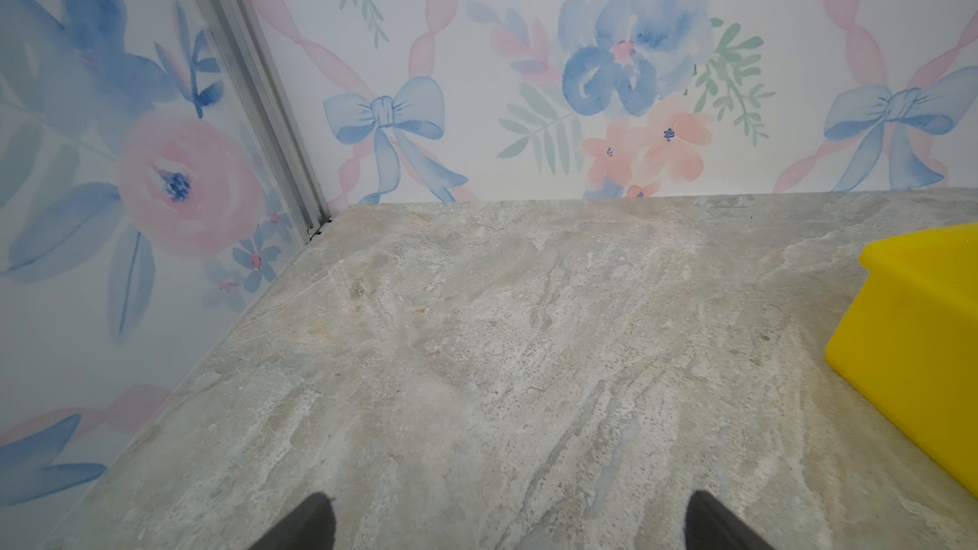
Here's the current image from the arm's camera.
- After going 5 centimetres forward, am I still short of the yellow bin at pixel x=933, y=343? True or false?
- True.
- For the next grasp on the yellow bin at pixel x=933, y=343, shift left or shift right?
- Right.
